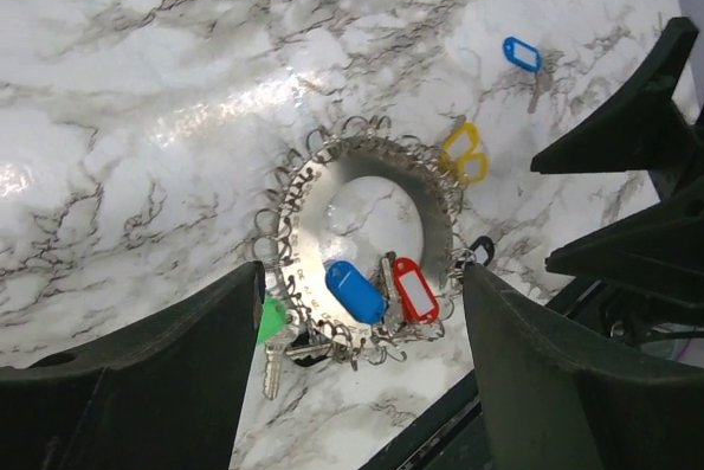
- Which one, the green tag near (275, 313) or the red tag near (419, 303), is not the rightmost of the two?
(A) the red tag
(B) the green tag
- B
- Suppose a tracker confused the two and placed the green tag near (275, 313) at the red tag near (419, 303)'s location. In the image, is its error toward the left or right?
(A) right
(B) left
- A
